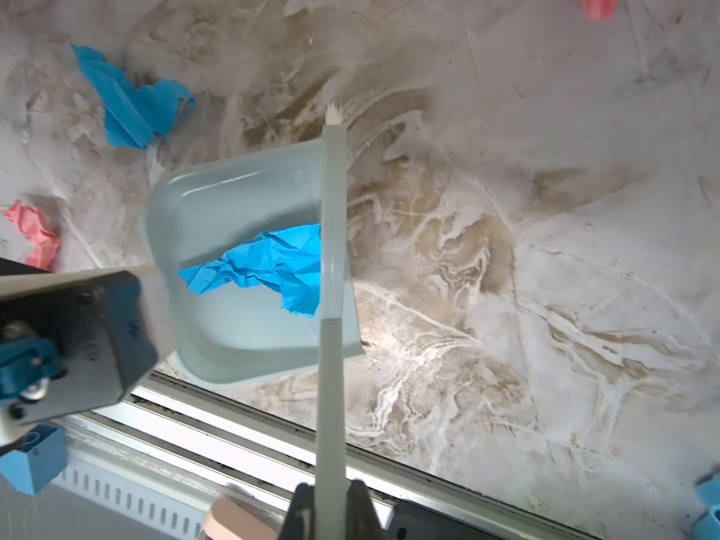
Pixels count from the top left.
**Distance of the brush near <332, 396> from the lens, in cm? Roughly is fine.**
10 centimeters

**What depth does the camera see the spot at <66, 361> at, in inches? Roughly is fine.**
3 inches

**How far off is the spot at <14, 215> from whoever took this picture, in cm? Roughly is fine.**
24 centimeters

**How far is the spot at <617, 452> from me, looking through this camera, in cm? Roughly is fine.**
25 centimeters

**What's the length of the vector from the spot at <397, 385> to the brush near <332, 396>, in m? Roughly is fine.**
0.16 meters

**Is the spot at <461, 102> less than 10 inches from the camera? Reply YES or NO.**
YES

